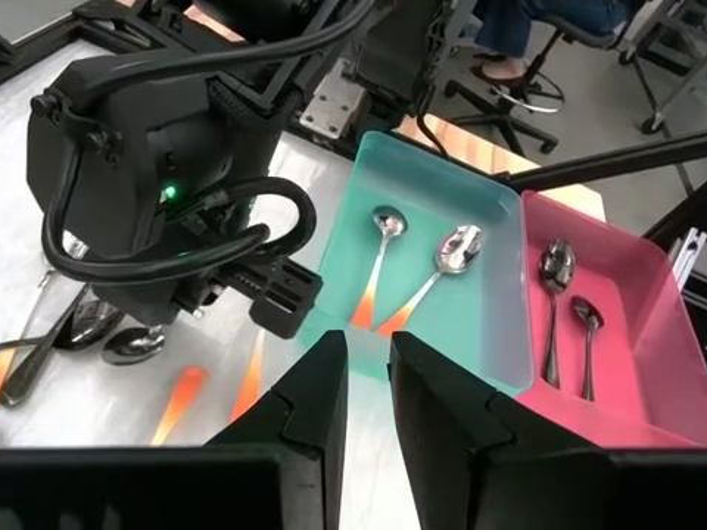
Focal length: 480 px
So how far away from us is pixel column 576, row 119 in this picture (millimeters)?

2950

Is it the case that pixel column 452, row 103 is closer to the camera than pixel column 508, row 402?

no

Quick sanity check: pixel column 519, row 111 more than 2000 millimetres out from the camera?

yes

